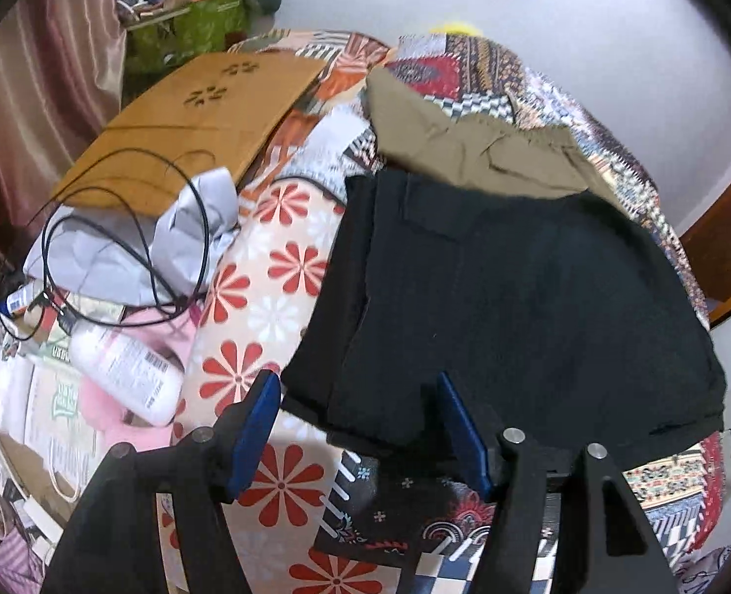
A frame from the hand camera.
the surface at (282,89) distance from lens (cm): 42.0
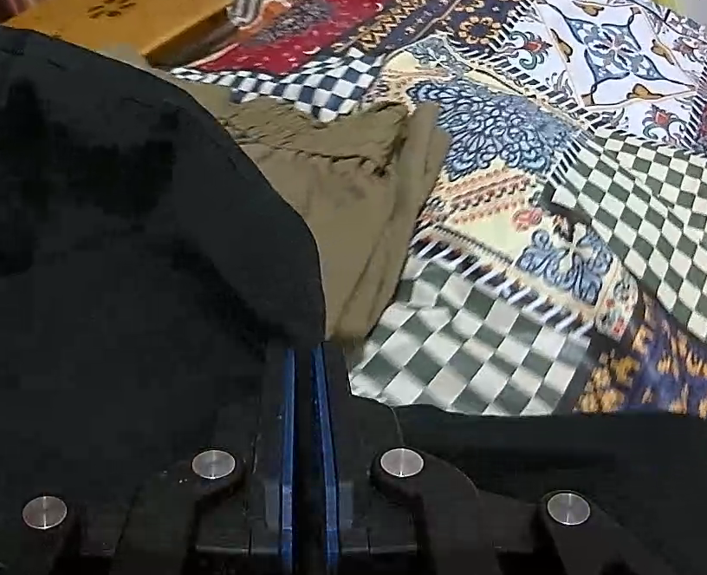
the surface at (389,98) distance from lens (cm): 38.9
